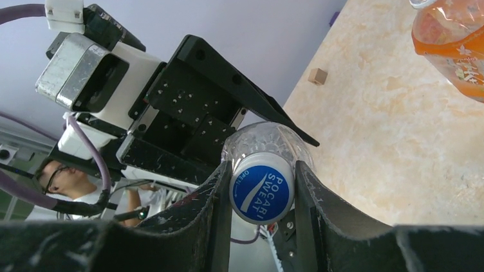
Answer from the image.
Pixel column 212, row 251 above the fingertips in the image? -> No.
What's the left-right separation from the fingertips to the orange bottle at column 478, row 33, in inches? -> Right by 6.8 inches.
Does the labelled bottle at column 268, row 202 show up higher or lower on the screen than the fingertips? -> Lower.
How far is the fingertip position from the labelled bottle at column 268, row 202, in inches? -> 1.1 inches.
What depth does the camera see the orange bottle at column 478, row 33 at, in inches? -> 8.9 inches.
